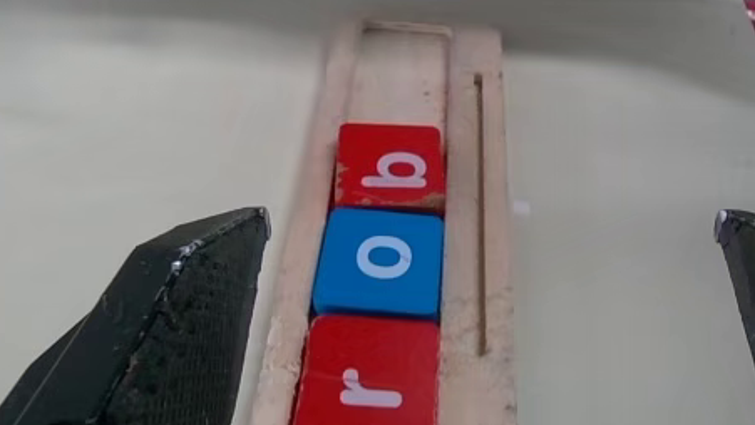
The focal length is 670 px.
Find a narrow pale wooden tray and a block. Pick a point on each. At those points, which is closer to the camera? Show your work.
Narrow pale wooden tray: at (390, 72), depth ~ 22.9 cm
Block: at (369, 378), depth ~ 14.7 cm
Depths: 14.7 < 22.9
Closer: block
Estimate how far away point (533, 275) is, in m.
0.179
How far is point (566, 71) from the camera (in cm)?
23.6
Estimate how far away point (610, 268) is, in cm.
18.2
